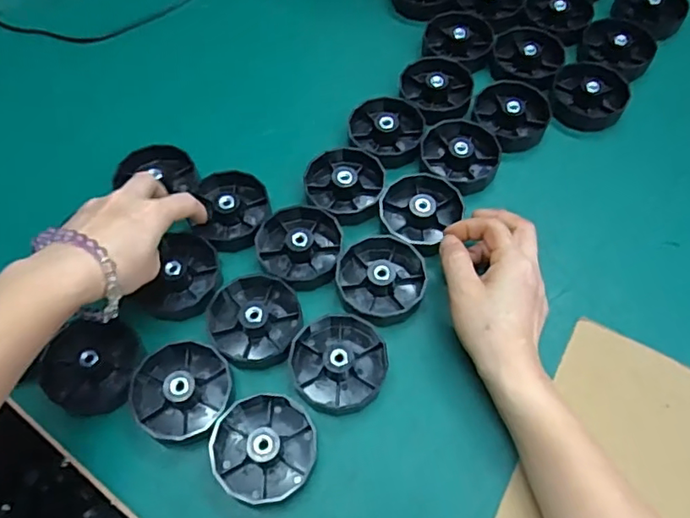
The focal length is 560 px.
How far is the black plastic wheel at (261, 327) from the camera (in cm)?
40.9
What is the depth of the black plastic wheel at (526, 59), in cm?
53.2
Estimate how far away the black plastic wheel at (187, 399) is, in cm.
38.4
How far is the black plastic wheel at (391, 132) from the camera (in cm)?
49.5
